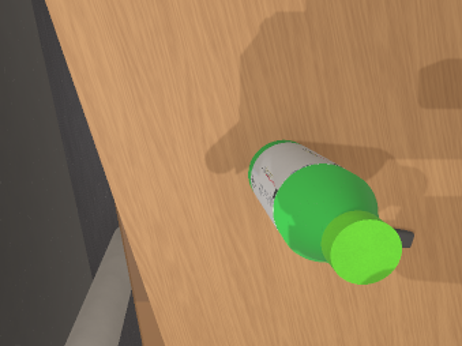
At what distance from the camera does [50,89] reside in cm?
113.9

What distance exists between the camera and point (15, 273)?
29.72 inches

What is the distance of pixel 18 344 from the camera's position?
721 mm

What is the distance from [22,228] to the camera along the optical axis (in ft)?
2.68

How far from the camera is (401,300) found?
1.280 feet

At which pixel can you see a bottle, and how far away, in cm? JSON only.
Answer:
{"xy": [324, 211], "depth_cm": 21.5}
